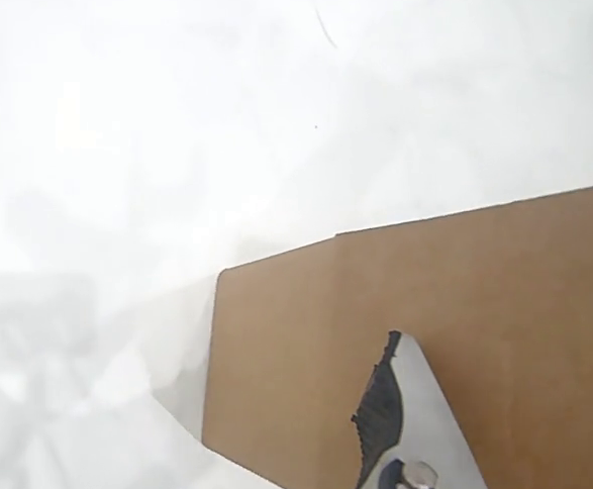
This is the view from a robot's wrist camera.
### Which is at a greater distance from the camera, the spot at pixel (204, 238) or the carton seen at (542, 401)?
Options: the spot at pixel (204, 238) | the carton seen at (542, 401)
the spot at pixel (204, 238)

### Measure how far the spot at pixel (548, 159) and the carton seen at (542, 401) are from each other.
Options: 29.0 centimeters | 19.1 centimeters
29.0 centimeters

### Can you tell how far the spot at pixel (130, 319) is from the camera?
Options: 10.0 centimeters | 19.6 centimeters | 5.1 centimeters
19.6 centimeters

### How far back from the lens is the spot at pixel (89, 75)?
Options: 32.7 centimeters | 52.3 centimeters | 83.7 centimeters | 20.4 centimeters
20.4 centimeters

